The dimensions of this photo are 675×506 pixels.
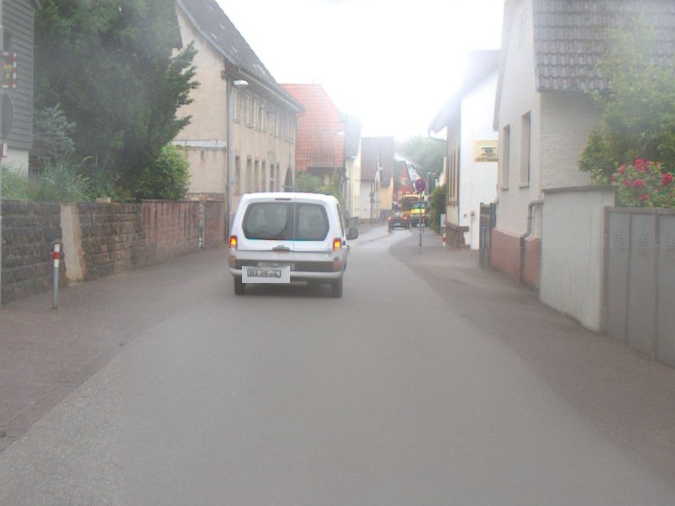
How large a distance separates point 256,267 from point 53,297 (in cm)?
338

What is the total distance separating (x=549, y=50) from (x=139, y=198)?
13885 mm

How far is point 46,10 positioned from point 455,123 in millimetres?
23011

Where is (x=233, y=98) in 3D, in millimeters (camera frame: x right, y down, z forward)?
(-4228, -5970, 45210)

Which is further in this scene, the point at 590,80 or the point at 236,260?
the point at 590,80

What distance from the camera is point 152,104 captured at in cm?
2474

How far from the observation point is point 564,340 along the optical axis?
1391 centimetres

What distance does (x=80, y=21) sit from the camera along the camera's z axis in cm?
2341

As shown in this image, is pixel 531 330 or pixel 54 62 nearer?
pixel 531 330

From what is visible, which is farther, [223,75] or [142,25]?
[223,75]

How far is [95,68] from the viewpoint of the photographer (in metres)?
23.9

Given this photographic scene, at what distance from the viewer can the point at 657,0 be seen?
67.6 ft

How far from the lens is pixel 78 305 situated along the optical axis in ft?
53.4

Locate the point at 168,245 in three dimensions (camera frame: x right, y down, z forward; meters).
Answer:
(-4.56, -0.19, 29.96)

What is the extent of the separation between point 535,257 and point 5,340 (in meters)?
10.5

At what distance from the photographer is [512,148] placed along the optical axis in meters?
26.2

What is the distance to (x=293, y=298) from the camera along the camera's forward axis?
16117mm

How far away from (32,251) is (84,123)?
6888 mm

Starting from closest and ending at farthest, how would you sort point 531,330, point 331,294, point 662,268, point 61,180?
point 662,268 < point 531,330 < point 331,294 < point 61,180

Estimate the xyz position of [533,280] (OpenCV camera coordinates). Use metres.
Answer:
(3.44, 0.46, 20.03)

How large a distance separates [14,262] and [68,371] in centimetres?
651

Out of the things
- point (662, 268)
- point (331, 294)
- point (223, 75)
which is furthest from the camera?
point (223, 75)

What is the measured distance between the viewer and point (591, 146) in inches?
724
